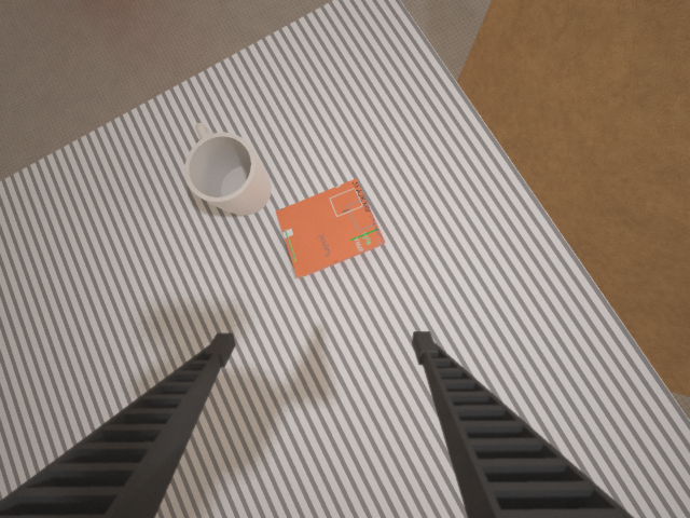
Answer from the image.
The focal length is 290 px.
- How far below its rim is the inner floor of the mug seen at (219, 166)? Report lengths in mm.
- 62 millimetres
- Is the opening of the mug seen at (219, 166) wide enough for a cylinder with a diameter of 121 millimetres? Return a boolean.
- False
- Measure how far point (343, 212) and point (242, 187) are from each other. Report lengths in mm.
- 121 millimetres
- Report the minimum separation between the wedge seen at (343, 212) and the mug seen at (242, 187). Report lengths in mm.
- 15 millimetres
